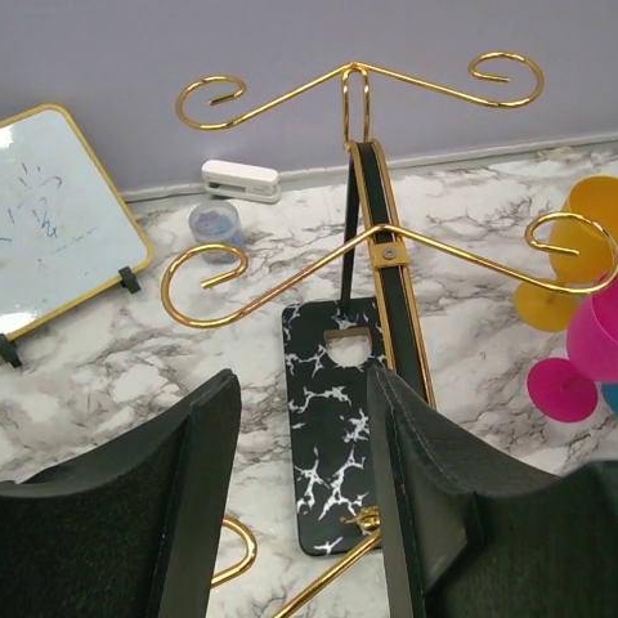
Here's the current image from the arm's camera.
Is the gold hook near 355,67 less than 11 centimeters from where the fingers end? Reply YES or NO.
NO

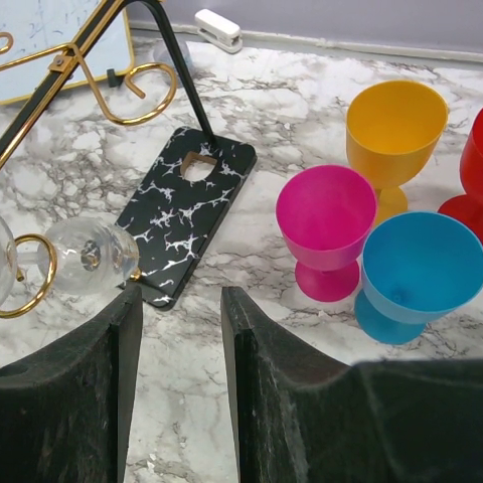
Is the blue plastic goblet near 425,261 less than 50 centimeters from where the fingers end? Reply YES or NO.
YES

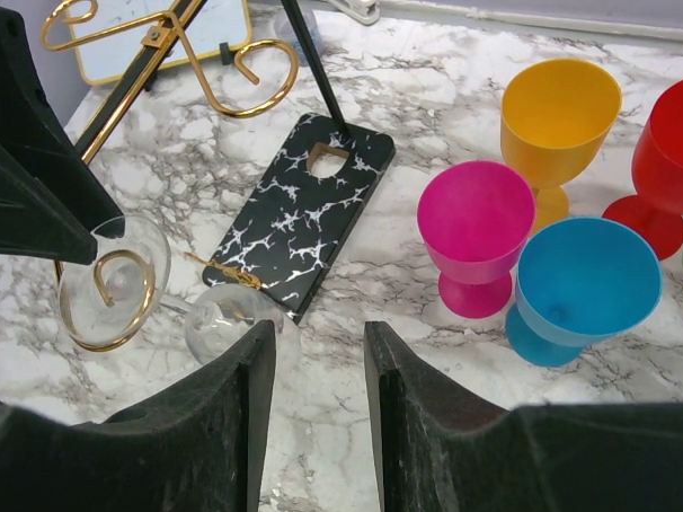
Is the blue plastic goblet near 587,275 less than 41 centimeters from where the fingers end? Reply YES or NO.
YES

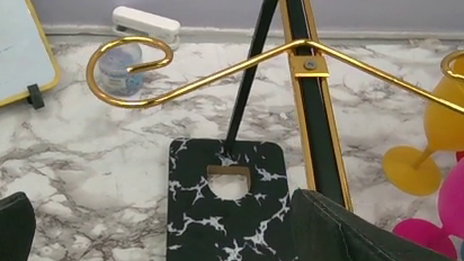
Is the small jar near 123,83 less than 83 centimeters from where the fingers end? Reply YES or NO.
YES

